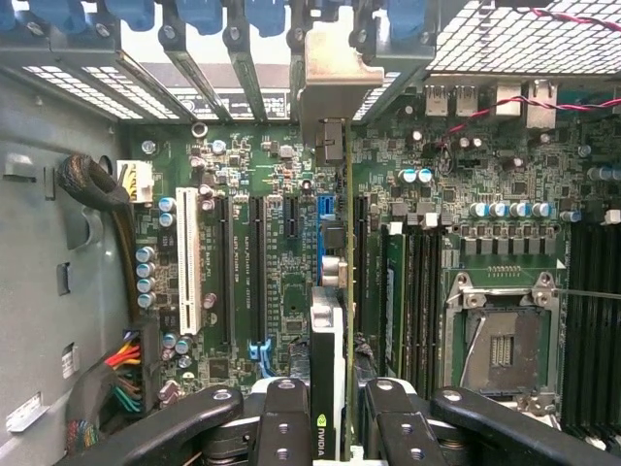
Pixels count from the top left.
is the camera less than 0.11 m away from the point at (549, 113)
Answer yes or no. no
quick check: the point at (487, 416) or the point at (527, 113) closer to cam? point at (487, 416)
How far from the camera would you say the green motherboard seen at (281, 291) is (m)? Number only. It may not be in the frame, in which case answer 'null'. 0.238
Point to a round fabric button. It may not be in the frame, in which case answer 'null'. null
